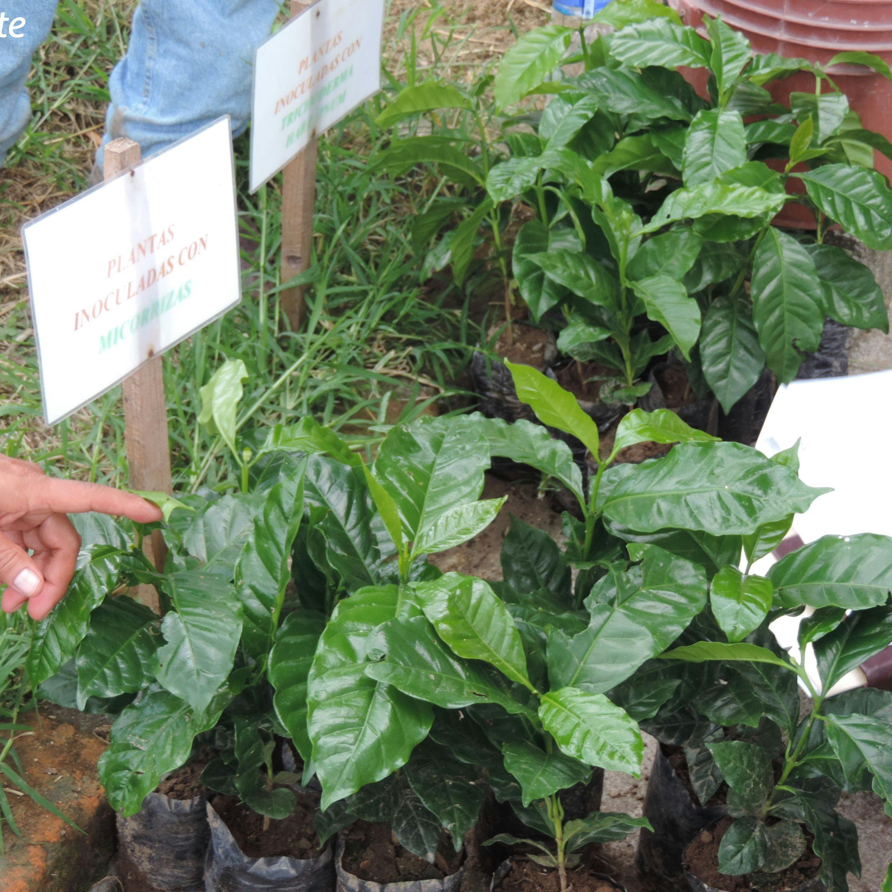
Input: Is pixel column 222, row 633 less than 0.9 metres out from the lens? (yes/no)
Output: no
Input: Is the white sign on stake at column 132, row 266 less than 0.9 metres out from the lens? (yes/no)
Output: no
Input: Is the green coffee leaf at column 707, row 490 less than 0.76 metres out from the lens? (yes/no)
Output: no
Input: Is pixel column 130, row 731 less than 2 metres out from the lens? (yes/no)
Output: yes
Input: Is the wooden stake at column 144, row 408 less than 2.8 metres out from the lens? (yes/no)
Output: yes
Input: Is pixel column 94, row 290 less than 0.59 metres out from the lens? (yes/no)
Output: no
